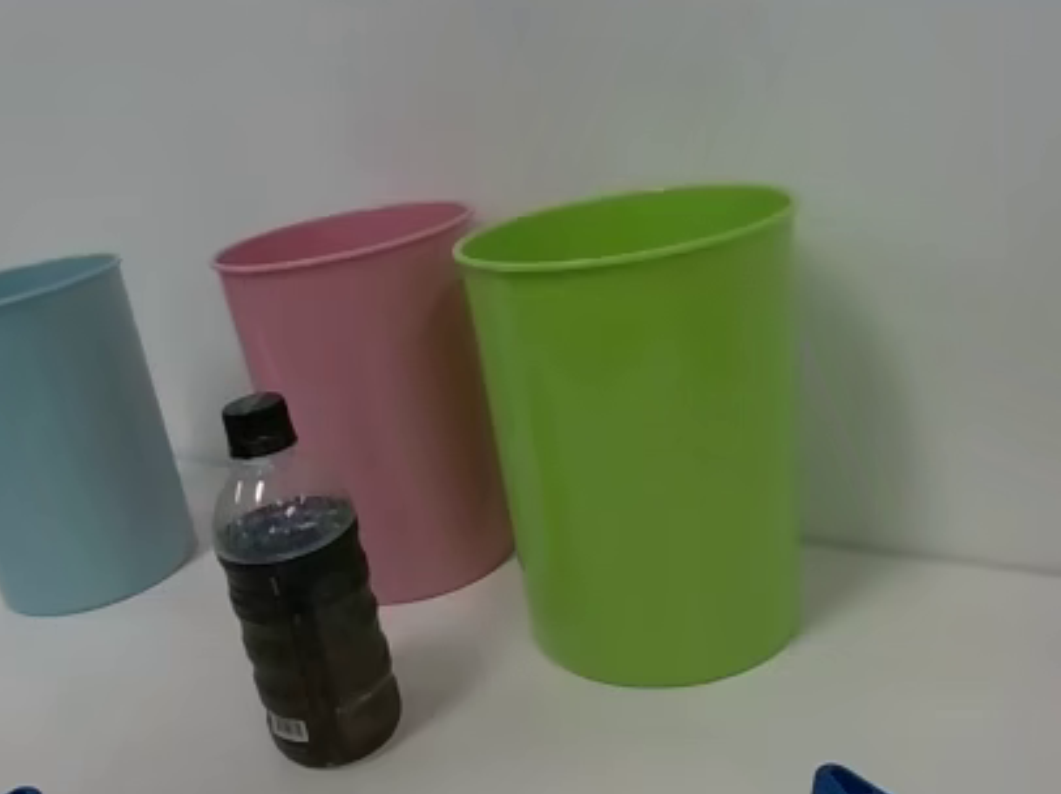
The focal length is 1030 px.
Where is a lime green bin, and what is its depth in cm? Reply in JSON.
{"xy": [654, 429], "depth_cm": 45.9}
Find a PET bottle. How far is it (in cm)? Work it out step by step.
Pixel: (304, 596)
Edge pixels: (244, 398), (353, 761)
Span in the image = sqrt((353 - 244)**2 + (761 - 398)**2) = 379 px
Real span ~ 18.4 cm
Depth = focal length * real span / span in the image = 1030 * 18.4 / 379 = 50.0 cm
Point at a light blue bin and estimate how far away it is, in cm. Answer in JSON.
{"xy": [45, 429], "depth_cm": 66.9}
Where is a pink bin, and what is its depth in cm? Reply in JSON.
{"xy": [375, 395], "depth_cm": 59.0}
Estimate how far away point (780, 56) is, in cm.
52.2
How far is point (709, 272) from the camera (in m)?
0.429
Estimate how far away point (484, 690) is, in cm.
54.7
